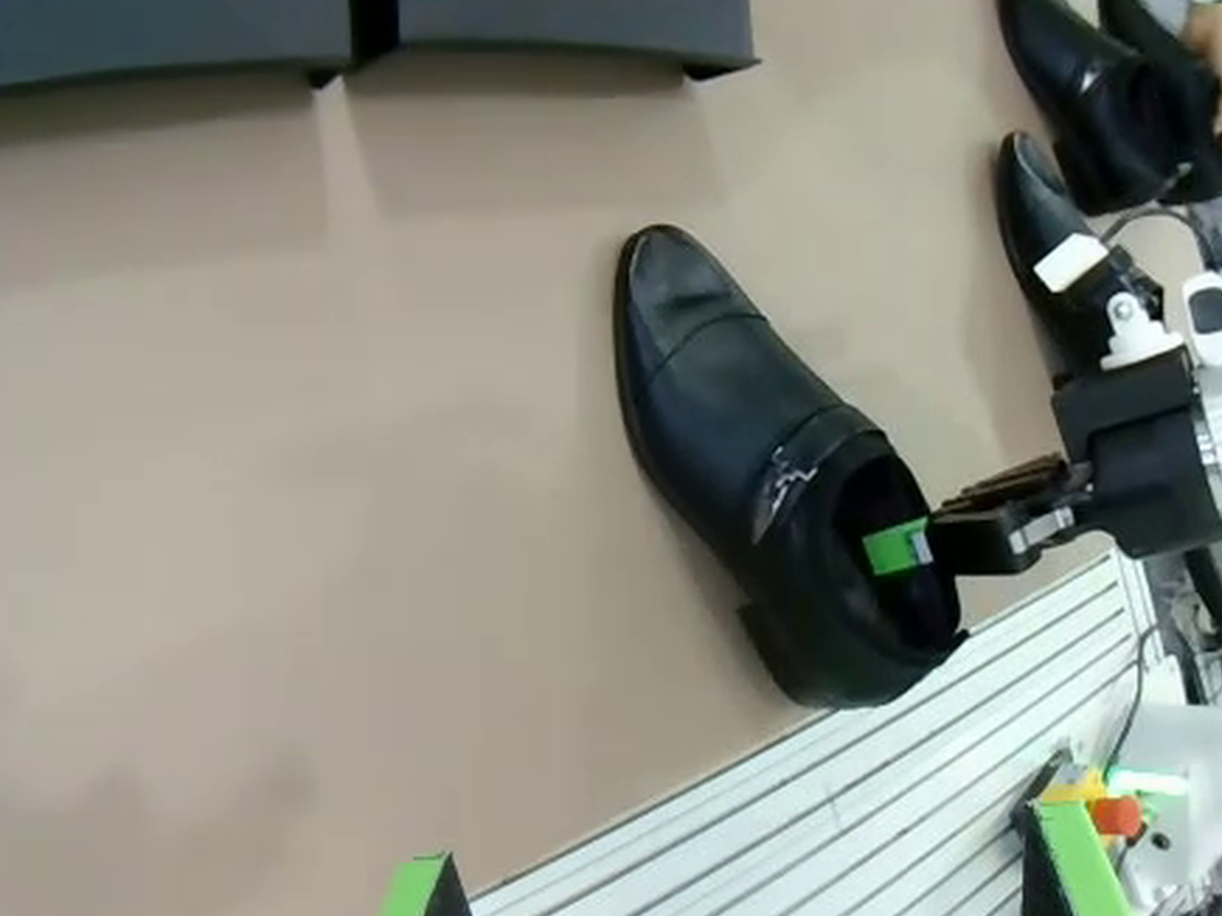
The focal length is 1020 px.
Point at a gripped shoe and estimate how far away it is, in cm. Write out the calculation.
Position in the image: (757, 479)
Opposite edges: (630, 239), (910, 684)
Size in the image = √((910 - 630)² + (684 - 239)²) = 526 px
Physical size ≈ 26.8 cm
Distance from the camera = focal length · physical size / size in the image = 1020 · 26.8 / 526 = 52.0 cm
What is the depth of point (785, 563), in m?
0.482
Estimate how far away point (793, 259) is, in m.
0.606
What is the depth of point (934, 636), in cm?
51.0
